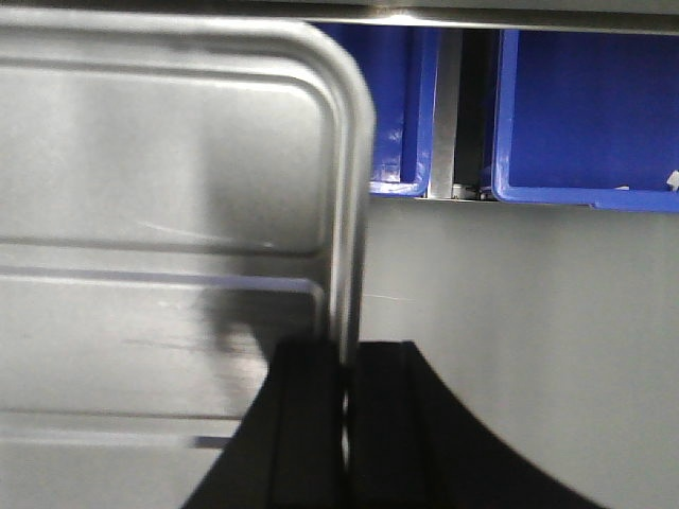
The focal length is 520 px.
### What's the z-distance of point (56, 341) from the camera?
127 mm

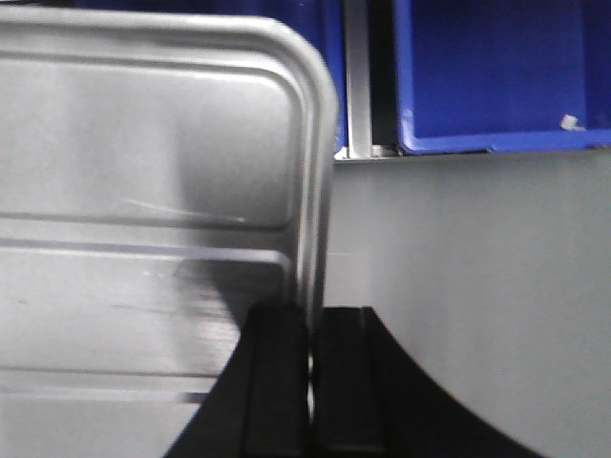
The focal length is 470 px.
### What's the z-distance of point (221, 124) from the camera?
115 mm

